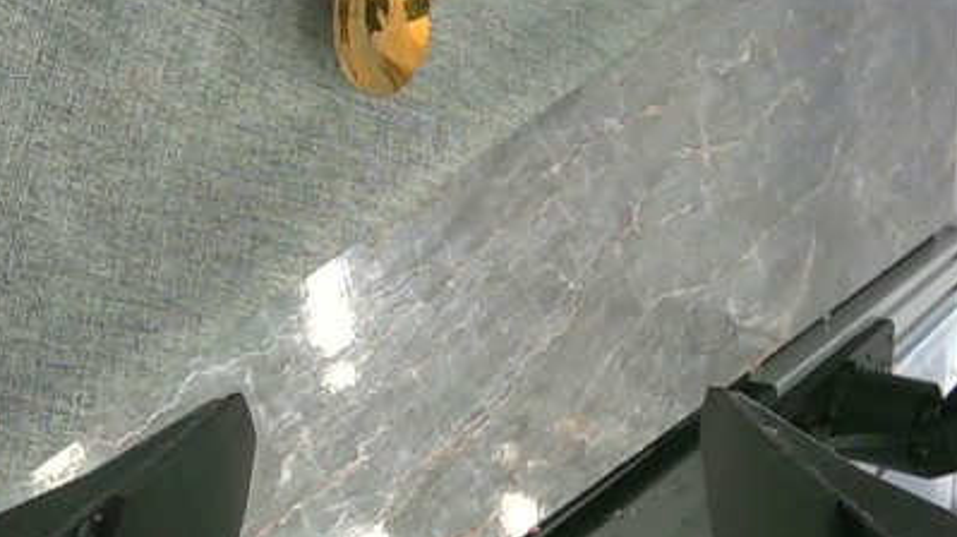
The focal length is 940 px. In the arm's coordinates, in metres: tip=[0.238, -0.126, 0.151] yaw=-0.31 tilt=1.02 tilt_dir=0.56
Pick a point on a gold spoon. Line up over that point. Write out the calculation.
Gold spoon: pixel (382, 27)
Going straight down, the gripper lands at: (84, 309)
Offset right in the picture ≈ 0.086 m
Offset up in the picture ≈ 0.077 m
Picture right, in the arm's axes = (cos(yaw), sin(yaw)) = (cos(-0.31), sin(-0.31)) = (0.952, -0.305)
Picture up, in the arm's axes = (-sin(yaw), cos(yaw)) = (0.305, 0.952)
Move = offset right · picture right + offset up · picture up = 0.086 · (0.952, -0.305) + 0.077 · (0.305, 0.952) = (0.105, 0.047) m
Target = tip + move = (0.238, -0.126) + (0.105, 0.047) = (0.343, -0.079) m
Distance to move = √(0.105² + 0.047²) = 0.115 m
Lined up to begin with (within 0.02 m)? 0.115 ≥ 0.02, so no
